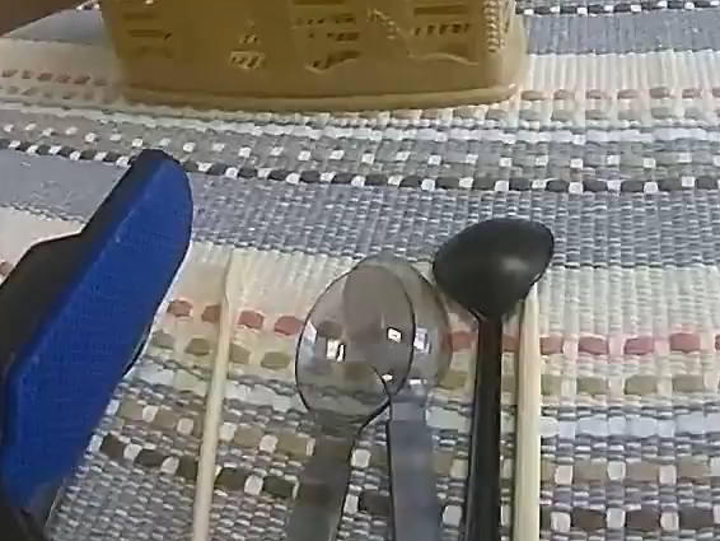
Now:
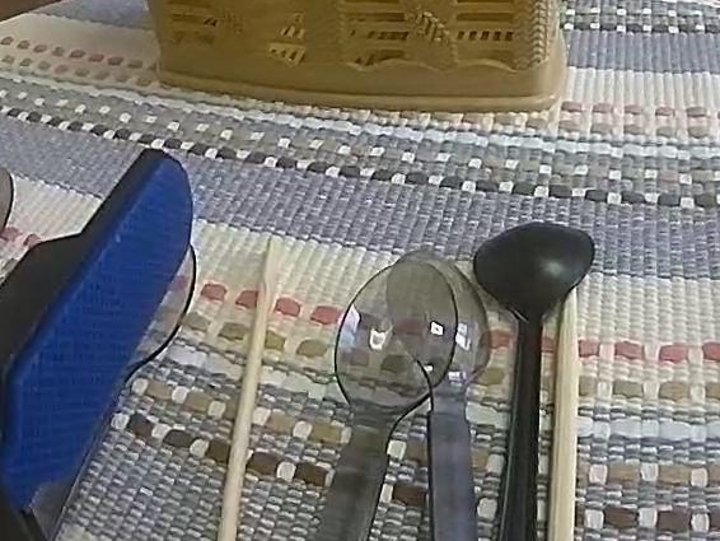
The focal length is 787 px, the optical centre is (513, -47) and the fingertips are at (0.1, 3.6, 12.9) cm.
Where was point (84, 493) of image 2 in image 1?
[63, 516]
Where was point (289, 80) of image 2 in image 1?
[249, 88]
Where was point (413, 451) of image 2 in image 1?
[377, 460]
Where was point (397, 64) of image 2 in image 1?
[355, 63]
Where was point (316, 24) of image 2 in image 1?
[271, 30]
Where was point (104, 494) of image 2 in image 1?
[82, 516]
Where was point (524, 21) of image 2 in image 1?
[476, 11]
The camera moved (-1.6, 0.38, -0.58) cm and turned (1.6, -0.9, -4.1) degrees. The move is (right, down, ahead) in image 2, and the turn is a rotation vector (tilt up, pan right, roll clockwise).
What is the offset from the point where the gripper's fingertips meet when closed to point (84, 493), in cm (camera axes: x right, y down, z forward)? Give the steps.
Match in image 1: (63, 516)
Lens distortion: too large to triangulate
Estimated depth ≈ 14.6 cm
Right of the camera ≈ -11.2 cm
Down from the camera ≈ 14.1 cm
From the fingertips = (right, down, depth) - fingertips = (-11.2, 14.1, 14.6) - (0.1, 3.6, 12.9) = (-11.3, 10.5, 1.7) cm
Would closing now pinch that exact spot? no
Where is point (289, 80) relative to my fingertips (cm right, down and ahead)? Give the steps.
Match in image 1: (249, 88)
Lens distortion: too large to triangulate
Estimated depth ≈ 32.5 cm
Right of the camera ≈ -9.6 cm
Down from the camera ≈ 5.4 cm
From the fingertips = (right, down, depth) - fingertips = (-9.6, 5.4, 32.5) - (0.1, 3.6, 12.9) = (-9.7, 1.8, 19.6) cm
Would closing now pinch that exact spot? no
